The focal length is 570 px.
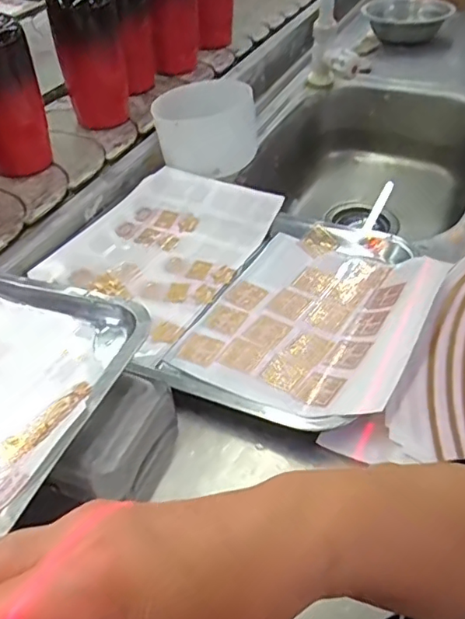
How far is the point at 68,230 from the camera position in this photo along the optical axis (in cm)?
62.0

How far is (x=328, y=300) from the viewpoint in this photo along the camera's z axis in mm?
545

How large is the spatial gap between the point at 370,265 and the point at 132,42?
49.2cm

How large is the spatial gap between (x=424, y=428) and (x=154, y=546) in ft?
0.936

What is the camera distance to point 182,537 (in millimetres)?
185

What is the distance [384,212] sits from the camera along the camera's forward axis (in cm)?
86.0

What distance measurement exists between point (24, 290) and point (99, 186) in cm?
22.2

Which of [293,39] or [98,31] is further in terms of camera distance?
[293,39]

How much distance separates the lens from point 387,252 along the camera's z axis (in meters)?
0.583

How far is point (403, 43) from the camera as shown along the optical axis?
1137mm

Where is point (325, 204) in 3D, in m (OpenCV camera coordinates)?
(0.157, -0.176, 0.962)

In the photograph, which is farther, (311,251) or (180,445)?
(311,251)

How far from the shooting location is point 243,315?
535mm

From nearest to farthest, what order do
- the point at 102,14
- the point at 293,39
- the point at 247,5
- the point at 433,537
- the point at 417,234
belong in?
the point at 433,537 < the point at 102,14 < the point at 417,234 < the point at 293,39 < the point at 247,5

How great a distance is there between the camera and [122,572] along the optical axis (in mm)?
171

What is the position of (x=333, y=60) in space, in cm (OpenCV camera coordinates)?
(16.1, -39.6, 91.3)

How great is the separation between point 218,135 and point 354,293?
0.861 feet

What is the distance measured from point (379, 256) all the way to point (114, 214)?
29.8 cm

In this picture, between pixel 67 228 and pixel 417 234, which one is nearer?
pixel 67 228

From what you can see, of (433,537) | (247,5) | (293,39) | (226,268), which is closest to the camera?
(433,537)

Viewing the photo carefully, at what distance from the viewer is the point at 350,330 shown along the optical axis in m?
0.502

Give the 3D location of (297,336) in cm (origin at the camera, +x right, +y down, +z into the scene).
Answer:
(5.8, 2.5, 50.9)

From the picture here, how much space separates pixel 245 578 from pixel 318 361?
311 mm
